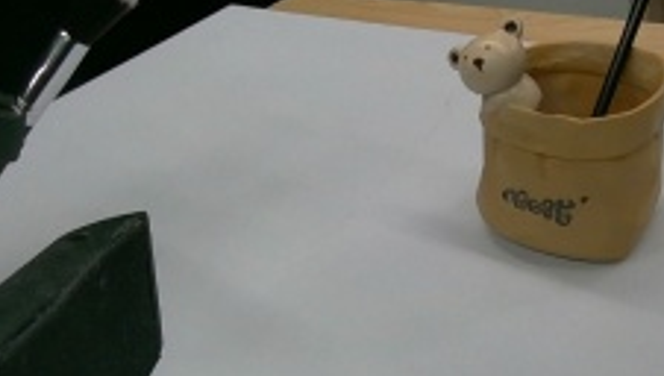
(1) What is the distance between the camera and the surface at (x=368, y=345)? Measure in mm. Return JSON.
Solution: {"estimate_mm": 273}
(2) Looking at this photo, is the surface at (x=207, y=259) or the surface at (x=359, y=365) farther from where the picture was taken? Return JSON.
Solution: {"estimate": "surface at (x=207, y=259)"}
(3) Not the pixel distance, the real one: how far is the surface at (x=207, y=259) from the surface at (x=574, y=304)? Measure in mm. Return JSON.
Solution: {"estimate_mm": 191}
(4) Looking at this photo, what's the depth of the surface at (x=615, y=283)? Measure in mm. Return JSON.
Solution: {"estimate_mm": 266}
